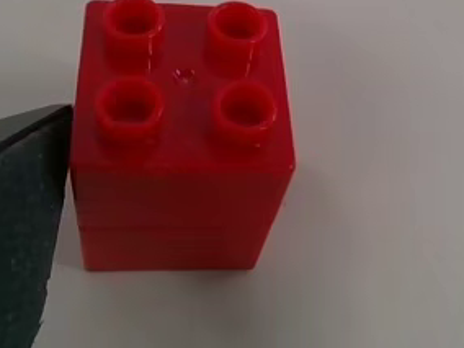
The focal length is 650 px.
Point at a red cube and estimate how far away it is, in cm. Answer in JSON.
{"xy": [182, 131], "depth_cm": 9.3}
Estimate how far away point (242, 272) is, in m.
0.125
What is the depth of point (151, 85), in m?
0.091
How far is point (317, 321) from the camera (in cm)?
12.0
